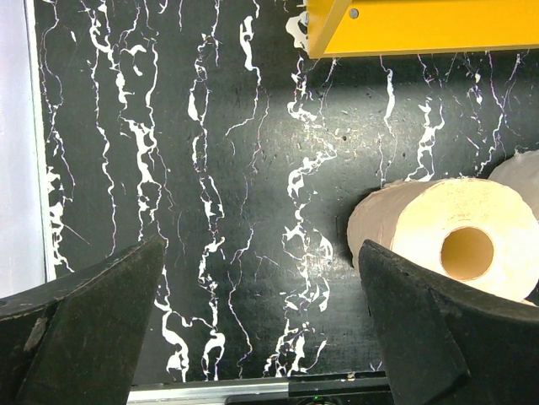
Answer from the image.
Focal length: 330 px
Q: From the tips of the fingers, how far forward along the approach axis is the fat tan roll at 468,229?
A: 62 millimetres along the approach axis.
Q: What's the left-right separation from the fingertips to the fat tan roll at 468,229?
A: Should be 154 millimetres to the right.
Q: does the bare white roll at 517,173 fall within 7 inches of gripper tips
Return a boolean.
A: false
